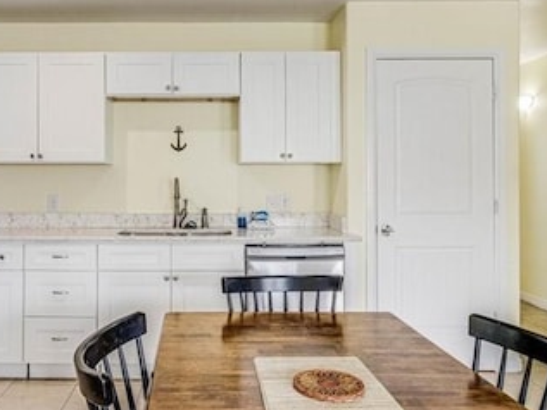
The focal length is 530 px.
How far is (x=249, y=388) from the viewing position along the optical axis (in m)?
1.40

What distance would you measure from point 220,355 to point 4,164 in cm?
289

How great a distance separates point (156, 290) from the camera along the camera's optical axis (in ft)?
11.1

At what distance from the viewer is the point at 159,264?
11.1 feet

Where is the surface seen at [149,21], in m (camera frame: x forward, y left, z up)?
(3.86, 0.93, 1.38)

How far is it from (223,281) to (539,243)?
444 cm

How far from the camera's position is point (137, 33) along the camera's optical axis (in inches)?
153

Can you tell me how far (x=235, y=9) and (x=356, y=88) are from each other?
996 millimetres

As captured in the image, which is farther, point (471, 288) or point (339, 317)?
point (471, 288)

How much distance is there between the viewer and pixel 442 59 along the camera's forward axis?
3.80 m

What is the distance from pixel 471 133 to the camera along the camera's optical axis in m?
3.86

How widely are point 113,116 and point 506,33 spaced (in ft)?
9.21

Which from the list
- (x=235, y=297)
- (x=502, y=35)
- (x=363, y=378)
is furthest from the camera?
(x=502, y=35)

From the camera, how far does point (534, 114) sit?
5783 millimetres

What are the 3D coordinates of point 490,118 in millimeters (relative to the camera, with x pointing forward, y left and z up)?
(3858, -1445, 598)

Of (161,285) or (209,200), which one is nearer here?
(161,285)

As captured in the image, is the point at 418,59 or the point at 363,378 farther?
the point at 418,59

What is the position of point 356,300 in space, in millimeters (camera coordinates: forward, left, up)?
(3690, -527, -631)

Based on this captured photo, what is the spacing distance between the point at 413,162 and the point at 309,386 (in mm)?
2677

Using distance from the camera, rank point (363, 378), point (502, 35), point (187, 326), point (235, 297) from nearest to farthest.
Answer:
point (363, 378), point (187, 326), point (235, 297), point (502, 35)

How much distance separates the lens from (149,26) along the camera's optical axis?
3.90 metres

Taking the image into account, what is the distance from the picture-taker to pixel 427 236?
3829mm

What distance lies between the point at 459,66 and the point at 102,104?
246 centimetres
